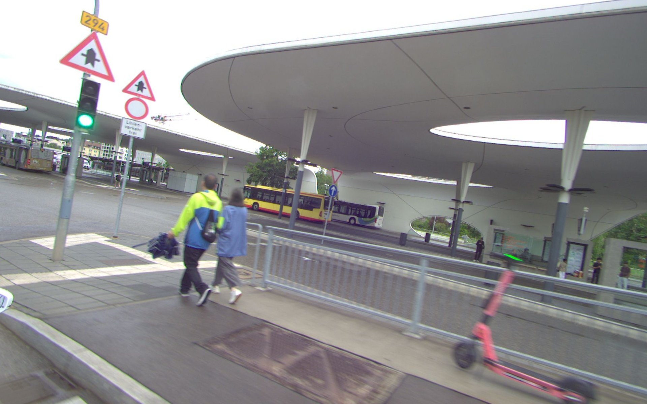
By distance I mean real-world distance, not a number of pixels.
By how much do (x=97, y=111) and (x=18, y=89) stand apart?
38.0 m

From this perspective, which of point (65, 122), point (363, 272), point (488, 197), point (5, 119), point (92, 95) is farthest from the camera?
point (5, 119)

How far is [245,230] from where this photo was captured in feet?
15.6

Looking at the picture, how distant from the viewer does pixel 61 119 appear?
1628 inches

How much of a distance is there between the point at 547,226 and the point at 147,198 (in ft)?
140

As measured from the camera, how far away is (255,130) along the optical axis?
26.0 m

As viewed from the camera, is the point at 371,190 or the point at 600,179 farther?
the point at 371,190

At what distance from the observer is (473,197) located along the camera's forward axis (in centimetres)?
4175

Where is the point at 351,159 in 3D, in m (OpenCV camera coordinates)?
(2.54, -4.69, 31.21)

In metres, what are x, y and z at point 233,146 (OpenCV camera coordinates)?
(-12.55, -8.57, 45.76)

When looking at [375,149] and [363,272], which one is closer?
[363,272]

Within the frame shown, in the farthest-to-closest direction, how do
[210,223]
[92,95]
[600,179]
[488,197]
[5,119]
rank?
[5,119] > [488,197] > [600,179] > [92,95] > [210,223]

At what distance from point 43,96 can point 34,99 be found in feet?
3.04

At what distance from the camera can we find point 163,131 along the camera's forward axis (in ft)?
131

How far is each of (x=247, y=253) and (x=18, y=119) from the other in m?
67.0

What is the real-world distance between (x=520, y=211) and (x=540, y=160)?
21.6 metres

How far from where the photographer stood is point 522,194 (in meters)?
34.6

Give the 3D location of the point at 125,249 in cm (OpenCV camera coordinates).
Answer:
(-459, 85, 767)

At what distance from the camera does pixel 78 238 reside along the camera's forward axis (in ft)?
27.4

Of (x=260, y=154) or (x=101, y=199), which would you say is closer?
(x=101, y=199)

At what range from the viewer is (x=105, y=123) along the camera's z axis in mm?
38299

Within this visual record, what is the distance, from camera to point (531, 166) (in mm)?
21499

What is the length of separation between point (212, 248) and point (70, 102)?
40.5 meters
